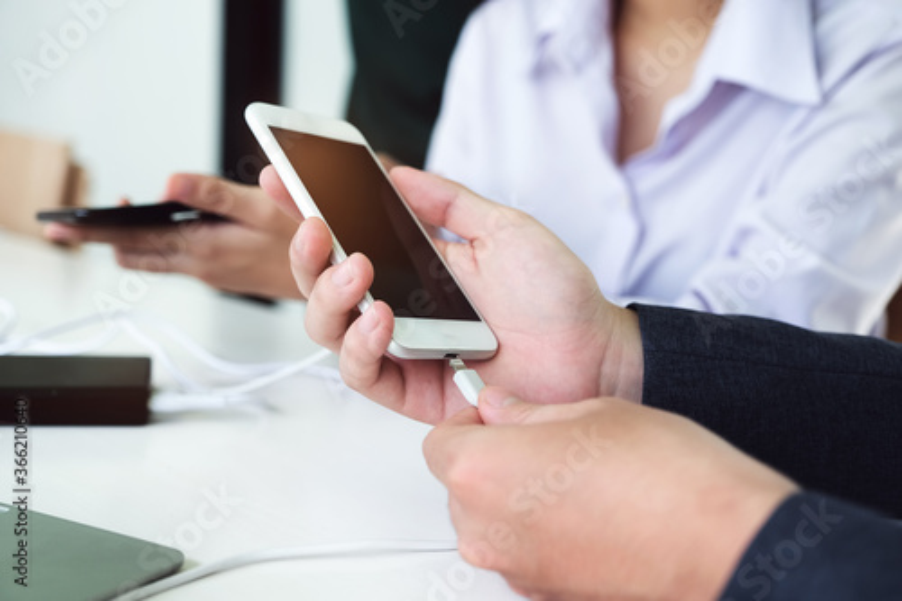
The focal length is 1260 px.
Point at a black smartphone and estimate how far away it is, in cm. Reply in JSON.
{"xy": [130, 215], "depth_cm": 83.0}
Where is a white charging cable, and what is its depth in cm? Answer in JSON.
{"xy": [291, 554], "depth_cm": 56.3}
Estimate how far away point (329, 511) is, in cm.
61.8
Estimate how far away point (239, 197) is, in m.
0.892
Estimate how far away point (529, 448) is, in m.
0.520
